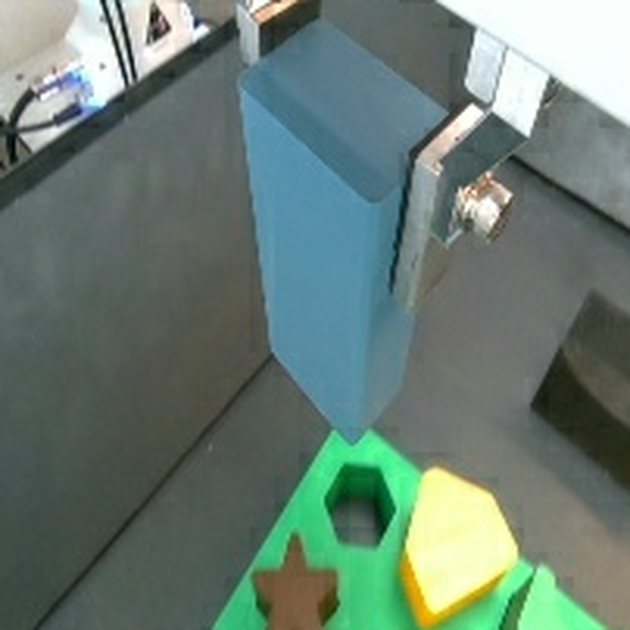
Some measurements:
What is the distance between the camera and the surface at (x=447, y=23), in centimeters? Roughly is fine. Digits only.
61
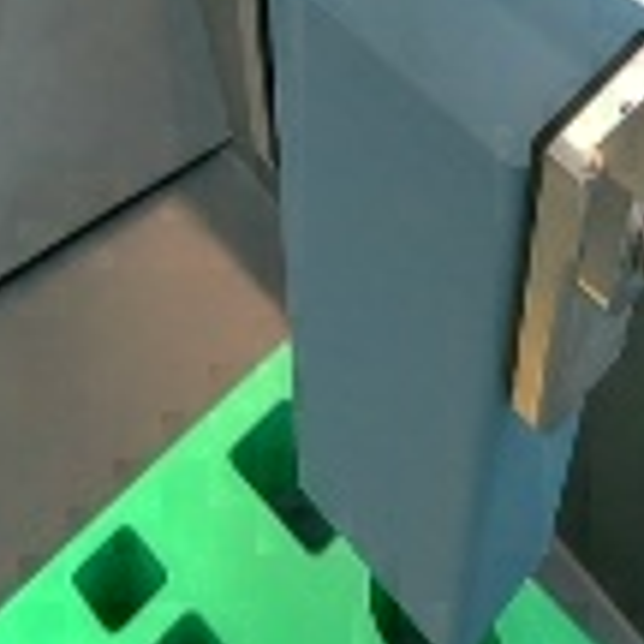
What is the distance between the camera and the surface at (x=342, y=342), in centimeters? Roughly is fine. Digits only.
16
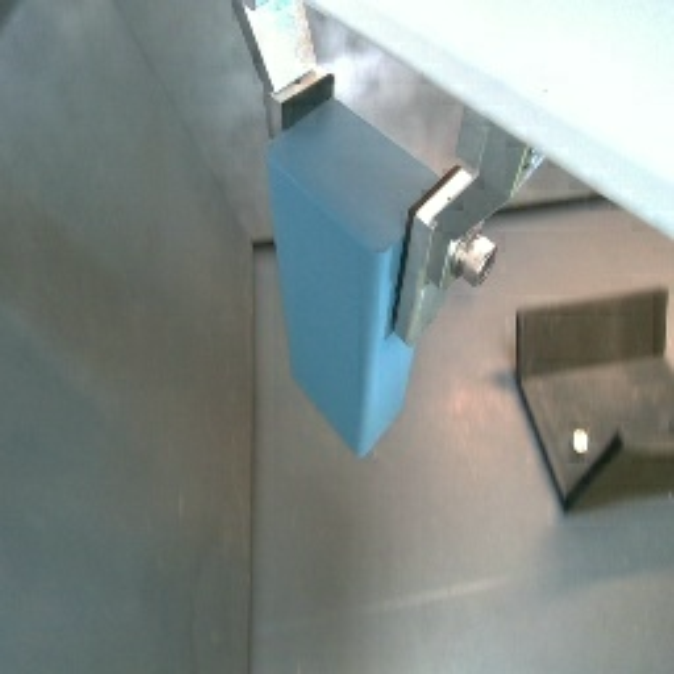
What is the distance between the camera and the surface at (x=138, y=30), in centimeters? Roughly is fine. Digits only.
36
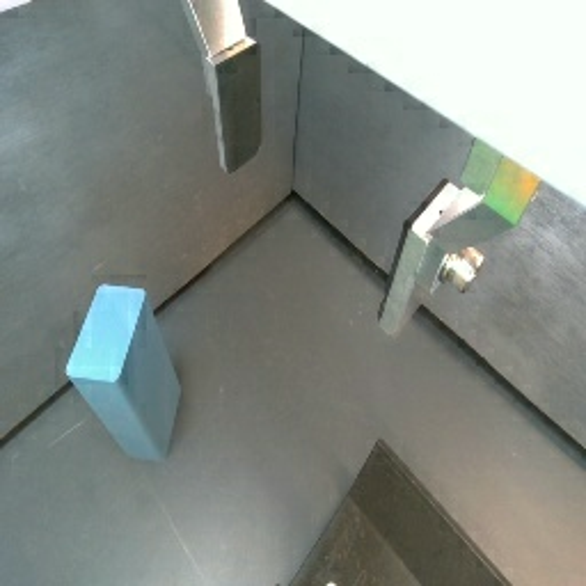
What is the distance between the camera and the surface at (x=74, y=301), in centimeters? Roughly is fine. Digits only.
30
